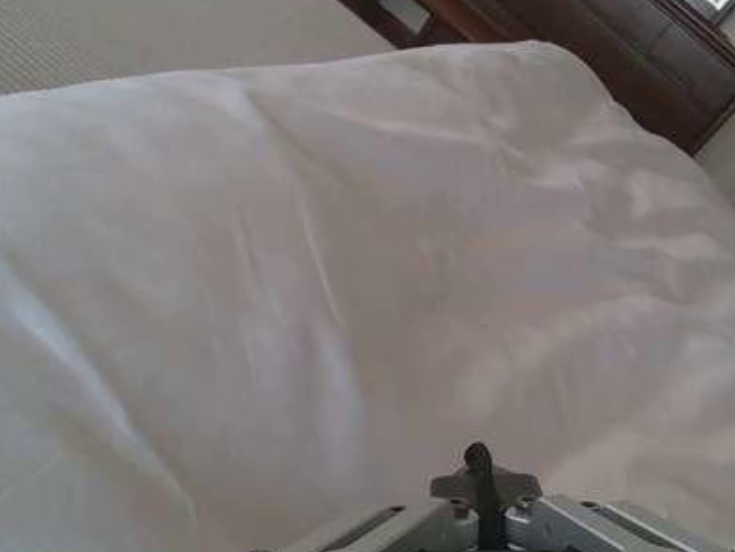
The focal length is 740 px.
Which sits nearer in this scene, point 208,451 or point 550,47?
point 208,451

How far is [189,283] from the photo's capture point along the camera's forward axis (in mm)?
214

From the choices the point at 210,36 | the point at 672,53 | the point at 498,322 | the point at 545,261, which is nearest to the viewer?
the point at 498,322

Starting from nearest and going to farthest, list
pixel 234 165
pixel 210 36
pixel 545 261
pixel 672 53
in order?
pixel 234 165, pixel 545 261, pixel 210 36, pixel 672 53

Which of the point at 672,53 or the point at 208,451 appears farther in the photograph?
the point at 672,53

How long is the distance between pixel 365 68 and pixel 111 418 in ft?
1.261

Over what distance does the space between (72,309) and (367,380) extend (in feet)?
0.347

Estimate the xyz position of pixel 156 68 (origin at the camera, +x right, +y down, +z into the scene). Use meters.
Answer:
(-0.217, -0.215, 0.802)

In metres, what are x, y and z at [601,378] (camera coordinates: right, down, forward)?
(0.134, 0.059, 0.409)

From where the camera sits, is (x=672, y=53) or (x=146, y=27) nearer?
(x=146, y=27)

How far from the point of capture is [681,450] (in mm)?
396

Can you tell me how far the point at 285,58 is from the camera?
1057 mm

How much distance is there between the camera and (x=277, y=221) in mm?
265

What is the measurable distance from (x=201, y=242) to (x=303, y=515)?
86 millimetres

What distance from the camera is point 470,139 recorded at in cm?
50.2

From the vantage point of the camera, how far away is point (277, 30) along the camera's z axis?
1127 mm

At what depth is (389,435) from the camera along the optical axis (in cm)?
25.1

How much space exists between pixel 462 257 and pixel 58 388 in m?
0.269

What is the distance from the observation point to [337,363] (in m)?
0.245

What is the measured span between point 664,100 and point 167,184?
2847 mm

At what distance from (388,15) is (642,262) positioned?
2848 mm

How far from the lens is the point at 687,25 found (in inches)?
103.88

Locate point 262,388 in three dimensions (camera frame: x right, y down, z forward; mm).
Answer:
(-30, 33, 215)
